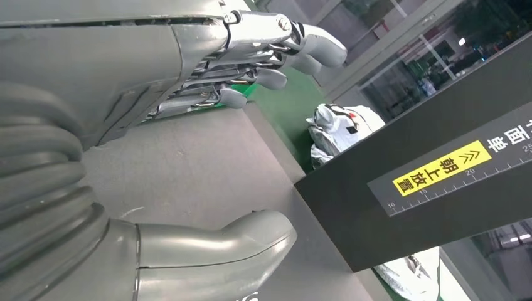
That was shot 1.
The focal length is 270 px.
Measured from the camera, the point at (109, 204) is 20.7 cm away.
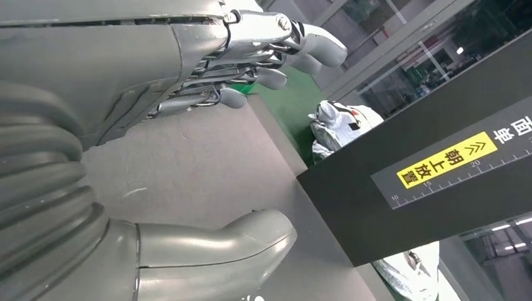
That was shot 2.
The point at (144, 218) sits 20.6 cm from the camera.
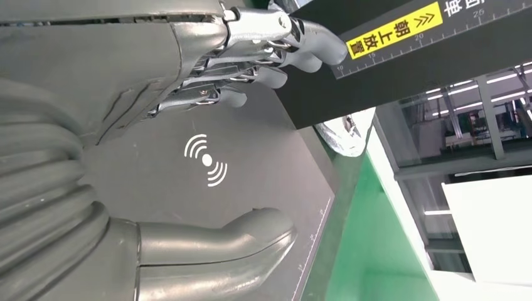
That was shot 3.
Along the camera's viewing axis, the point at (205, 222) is 26.0 cm out.
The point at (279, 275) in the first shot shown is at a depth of 29.0 cm.
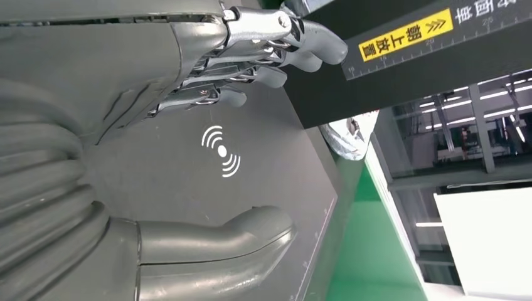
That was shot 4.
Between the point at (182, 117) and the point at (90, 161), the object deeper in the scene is the point at (182, 117).
